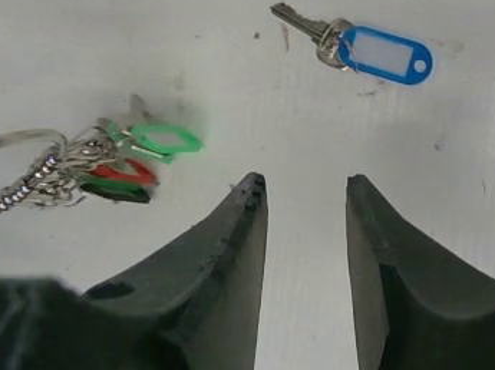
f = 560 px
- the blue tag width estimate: 0.9 in.
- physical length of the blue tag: 1.9 in.
